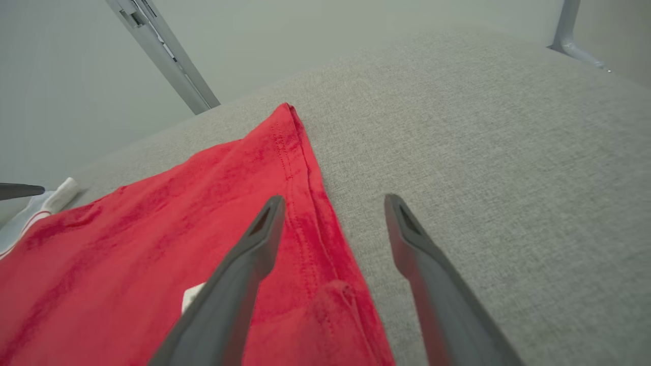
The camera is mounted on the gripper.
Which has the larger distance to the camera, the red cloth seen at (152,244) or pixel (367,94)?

pixel (367,94)

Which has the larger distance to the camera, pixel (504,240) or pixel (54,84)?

pixel (54,84)

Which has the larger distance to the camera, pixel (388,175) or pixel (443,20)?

pixel (443,20)

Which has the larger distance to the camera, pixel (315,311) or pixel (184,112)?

pixel (184,112)

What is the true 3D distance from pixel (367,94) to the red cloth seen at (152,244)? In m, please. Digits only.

0.215

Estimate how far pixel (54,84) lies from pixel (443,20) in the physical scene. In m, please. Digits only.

0.929

